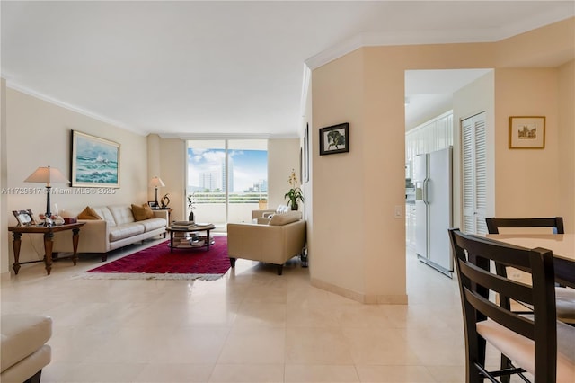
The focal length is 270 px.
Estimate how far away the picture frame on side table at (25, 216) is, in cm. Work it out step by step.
Edges: (13, 214), (33, 214)
Real span ≈ 27.5 cm
Apparent span = 33 − 13 = 20 px
Depth = focal length × real span / apparent span = 270 × 27.5 / 20 = 371.2 cm
